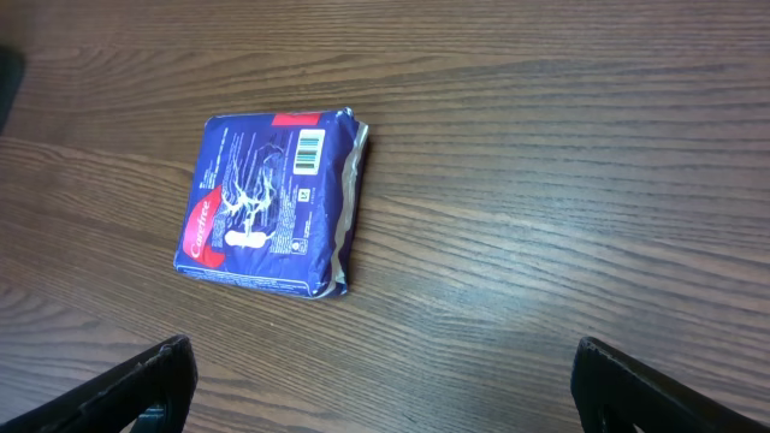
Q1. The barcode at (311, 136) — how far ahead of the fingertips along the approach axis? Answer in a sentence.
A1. The approach-axis offset between the TCP and the barcode at (311, 136) is 7.6 in.

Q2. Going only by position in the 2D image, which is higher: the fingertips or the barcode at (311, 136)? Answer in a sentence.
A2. In the 2D image, the barcode at (311, 136) appears higher than the fingertips.

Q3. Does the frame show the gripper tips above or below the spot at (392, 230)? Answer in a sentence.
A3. The gripper tips appear below the spot at (392, 230) in the frame.

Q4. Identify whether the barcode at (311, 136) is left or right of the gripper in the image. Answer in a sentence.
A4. The side of the gripper that the barcode at (311, 136) is on is the left.

